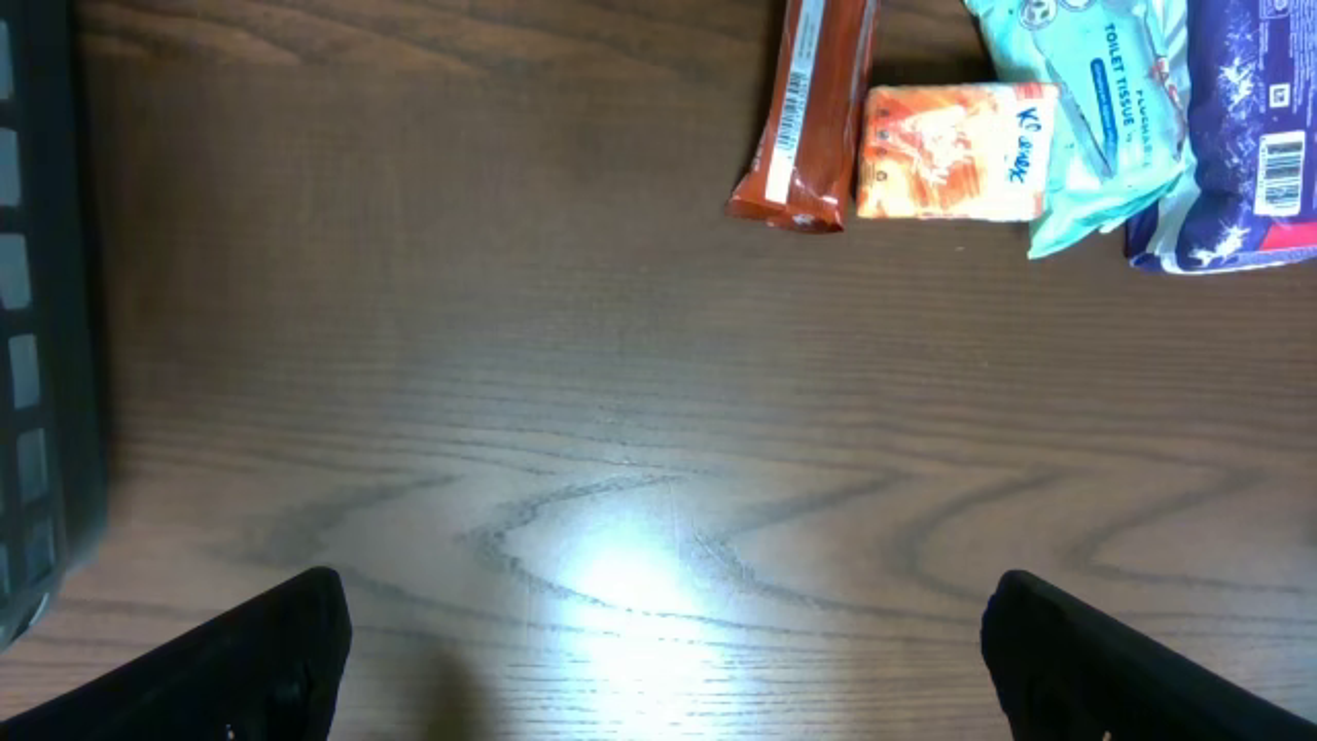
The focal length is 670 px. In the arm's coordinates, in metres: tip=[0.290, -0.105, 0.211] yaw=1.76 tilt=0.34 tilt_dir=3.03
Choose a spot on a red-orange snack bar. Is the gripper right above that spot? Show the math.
Red-orange snack bar: pixel (793, 188)
Spot straight below the gripper: (613, 379)
Error right in the image ≈ 0.075 m
Error up in the image ≈ 0.087 m
Image right, in the arm's axes = (cos(yaw), sin(yaw)) = (cos(1.76), sin(1.76)) = (-0.188, 0.982)
Image up, in the arm's axes = (-sin(yaw), cos(yaw)) = (-0.982, -0.188)
Move = error right * image right + error up * image up = 0.075 * (-0.188, 0.982) + 0.087 * (-0.982, -0.188) = (-0.100, 0.057) m
New position = tip + move = (0.290, -0.105) + (-0.100, 0.057) = (0.190, -0.048) m
Distance to move = sqrt((-0.100)^2 + 0.057^2) = 0.115 m
Lined up (within 0.02 m)? 0.115 >= 0.02, so no
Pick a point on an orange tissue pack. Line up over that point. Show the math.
Orange tissue pack: pixel (957, 136)
Spot straight below the gripper: (613, 379)
Error right in the image ≈ 0.142 m
Error up in the image ≈ 0.108 m
Image right, in the arm's axes = (cos(yaw), sin(yaw)) = (cos(1.76), sin(1.76)) = (-0.188, 0.982)
Image up, in the arm's axes = (-sin(yaw), cos(yaw)) = (-0.982, -0.188)
Move = error right * image right + error up * image up = 0.142 * (-0.188, 0.982) + 0.108 * (-0.982, -0.188) = (-0.133, 0.119) m
New position = tip + move = (0.290, -0.105) + (-0.133, 0.119) = (0.157, 0.014) m
Distance to move = sqrt((-0.133)^2 + 0.119^2) = 0.178 m
Lined up already (within 0.02 m)? 0.178 >= 0.02, so no
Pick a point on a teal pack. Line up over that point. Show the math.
Teal pack: pixel (1085, 44)
Spot straight below the gripper: (613, 379)
Error right in the image ≈ 0.185 m
Error up in the image ≈ 0.143 m
Image right, in the arm's axes = (cos(yaw), sin(yaw)) = (cos(1.76), sin(1.76)) = (-0.188, 0.982)
Image up, in the arm's axes = (-sin(yaw), cos(yaw)) = (-0.982, -0.188)
Move = error right * image right + error up * image up = 0.185 * (-0.188, 0.982) + 0.143 * (-0.982, -0.188) = (-0.175, 0.155) m
New position = tip + move = (0.290, -0.105) + (-0.175, 0.155) = (0.115, 0.050) m
Distance to move = sqrt((-0.175)^2 + 0.155^2) = 0.234 m
Lined up already (within 0.02 m)? 0.234 >= 0.02, so no
